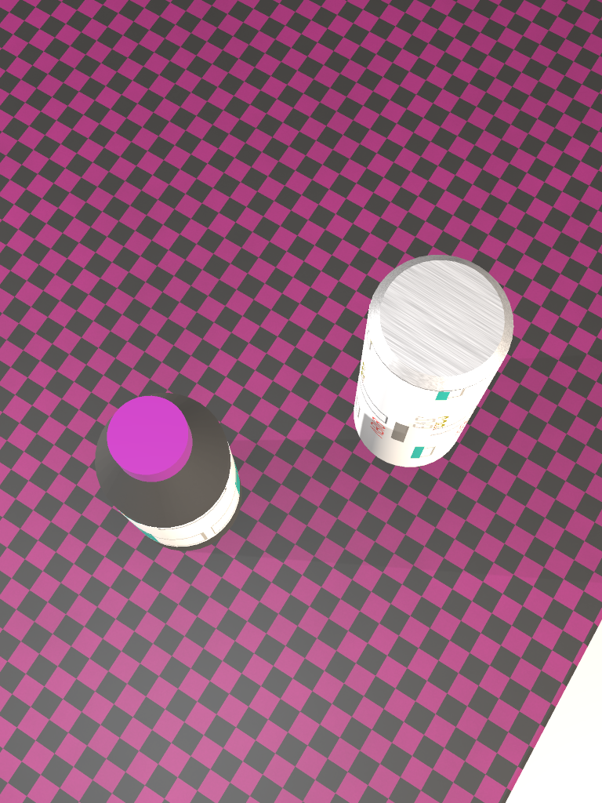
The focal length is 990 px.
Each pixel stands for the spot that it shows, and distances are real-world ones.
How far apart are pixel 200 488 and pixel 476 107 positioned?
277 millimetres

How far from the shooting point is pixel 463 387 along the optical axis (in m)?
0.352

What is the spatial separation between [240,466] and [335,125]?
193mm

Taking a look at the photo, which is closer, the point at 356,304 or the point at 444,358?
the point at 444,358

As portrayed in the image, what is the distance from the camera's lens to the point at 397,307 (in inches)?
14.06

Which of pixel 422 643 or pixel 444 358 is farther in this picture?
pixel 422 643

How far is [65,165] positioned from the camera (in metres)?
0.525

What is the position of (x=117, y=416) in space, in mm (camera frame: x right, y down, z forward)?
(-68, 6, 365)

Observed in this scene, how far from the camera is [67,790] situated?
0.438m

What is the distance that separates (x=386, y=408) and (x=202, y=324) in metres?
0.139

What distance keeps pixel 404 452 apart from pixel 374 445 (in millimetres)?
19

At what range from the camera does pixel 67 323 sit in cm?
50.0

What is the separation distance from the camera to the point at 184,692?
0.449 m

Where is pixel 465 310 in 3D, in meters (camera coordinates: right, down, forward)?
(0.059, -0.033, 0.357)

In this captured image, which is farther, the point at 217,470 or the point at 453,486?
the point at 453,486

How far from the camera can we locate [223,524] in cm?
44.9

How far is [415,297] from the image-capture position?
0.358 metres
